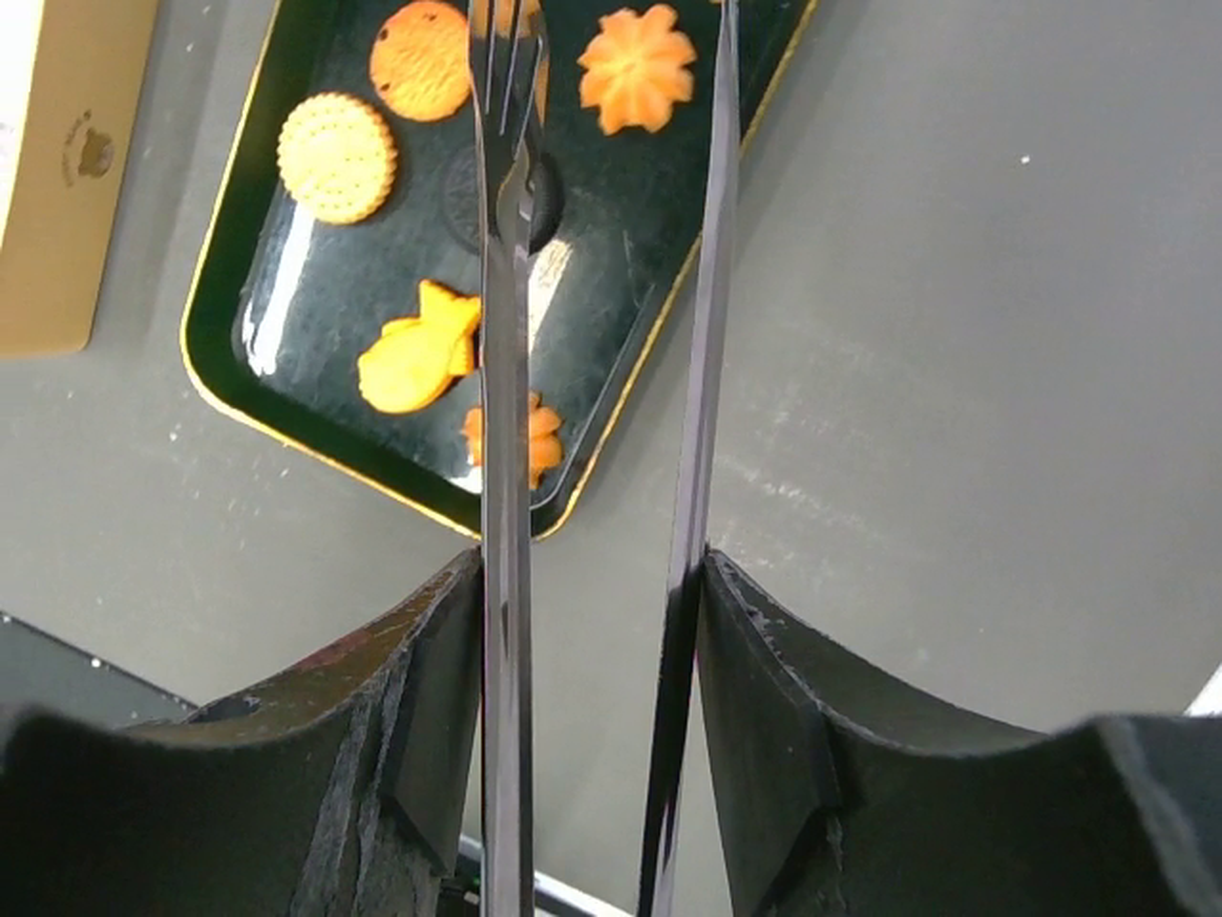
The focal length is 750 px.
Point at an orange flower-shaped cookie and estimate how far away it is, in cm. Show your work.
Pixel: (638, 58)
Opposite edges: (584, 73), (685, 65)
Span in the image = √((685 - 584)² + (73 - 65)²) = 101 px
True span ≈ 3.8 cm
Distance from the camera = focal length · true span / span in the image = 750 · 3.8 / 101 = 28.2 cm
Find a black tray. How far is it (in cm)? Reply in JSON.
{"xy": [294, 295], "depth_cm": 32.2}
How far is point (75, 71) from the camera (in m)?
0.28
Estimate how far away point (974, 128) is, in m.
0.28
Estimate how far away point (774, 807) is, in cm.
8.3
